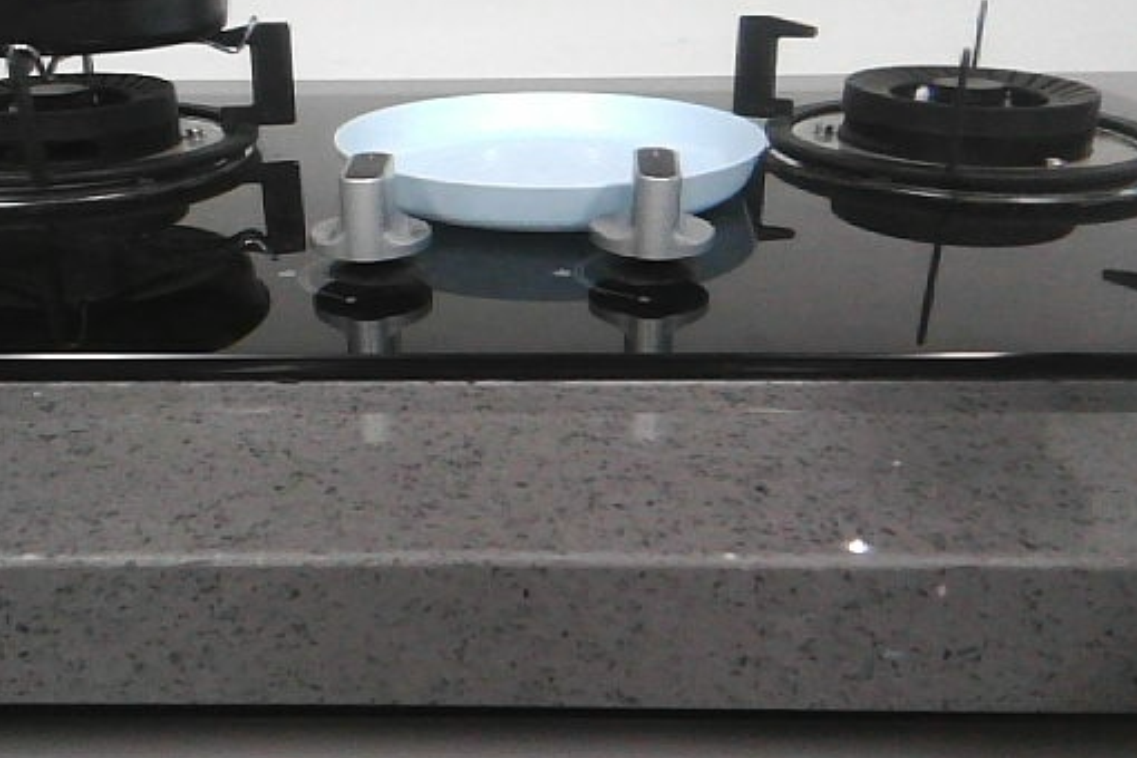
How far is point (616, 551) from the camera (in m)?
0.234
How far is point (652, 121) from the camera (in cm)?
53.5
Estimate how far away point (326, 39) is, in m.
0.781
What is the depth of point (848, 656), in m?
0.242
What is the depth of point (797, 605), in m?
0.236
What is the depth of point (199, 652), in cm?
24.4
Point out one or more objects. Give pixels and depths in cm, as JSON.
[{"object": "black glass cooktop", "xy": [797, 282], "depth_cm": 83.5}]
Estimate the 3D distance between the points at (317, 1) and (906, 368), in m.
0.579
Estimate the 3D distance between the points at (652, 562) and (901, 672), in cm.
6.3
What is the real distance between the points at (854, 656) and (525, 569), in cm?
7.6
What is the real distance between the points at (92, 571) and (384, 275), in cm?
15.8
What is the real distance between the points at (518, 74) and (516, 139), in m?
0.246
